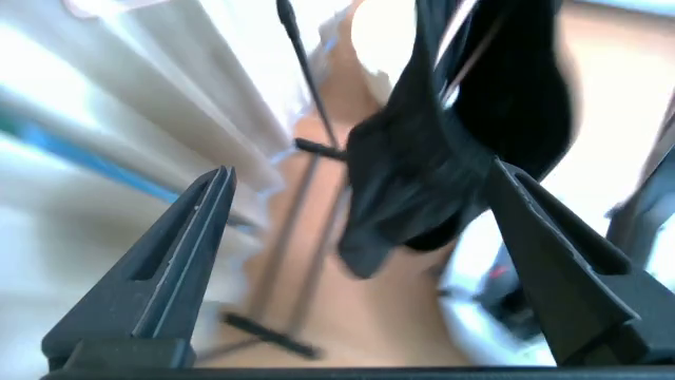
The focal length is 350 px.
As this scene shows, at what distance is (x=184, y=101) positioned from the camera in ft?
2.562

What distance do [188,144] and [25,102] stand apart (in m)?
0.365

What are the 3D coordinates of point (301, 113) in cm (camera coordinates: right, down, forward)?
(-13.7, -31.6, 142.0)

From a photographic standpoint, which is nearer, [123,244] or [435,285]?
[123,244]

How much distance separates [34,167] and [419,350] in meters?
1.184

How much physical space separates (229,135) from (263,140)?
0.218 meters

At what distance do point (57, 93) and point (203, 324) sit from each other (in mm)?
989

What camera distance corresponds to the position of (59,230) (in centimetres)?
61.0

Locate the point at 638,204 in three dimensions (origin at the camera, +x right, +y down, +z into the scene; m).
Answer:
(0.381, 0.018, 0.427)

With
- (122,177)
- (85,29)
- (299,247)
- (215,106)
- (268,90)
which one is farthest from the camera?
(299,247)

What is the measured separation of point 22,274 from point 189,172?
38.6 cm

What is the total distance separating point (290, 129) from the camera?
1.394 meters

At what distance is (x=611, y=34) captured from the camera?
1.442 m

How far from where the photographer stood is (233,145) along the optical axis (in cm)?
102.8

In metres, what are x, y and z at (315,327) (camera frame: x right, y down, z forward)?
(-0.070, 0.516, 1.290)

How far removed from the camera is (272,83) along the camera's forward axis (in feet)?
3.681

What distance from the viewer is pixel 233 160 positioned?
1.065 m

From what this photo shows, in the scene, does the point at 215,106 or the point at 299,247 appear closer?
the point at 215,106

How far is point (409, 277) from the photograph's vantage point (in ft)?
4.215

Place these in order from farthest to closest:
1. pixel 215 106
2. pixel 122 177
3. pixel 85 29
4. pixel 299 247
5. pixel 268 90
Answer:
pixel 299 247
pixel 268 90
pixel 215 106
pixel 122 177
pixel 85 29

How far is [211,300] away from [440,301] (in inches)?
31.95

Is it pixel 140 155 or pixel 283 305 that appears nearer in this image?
pixel 140 155

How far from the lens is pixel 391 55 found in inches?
48.28
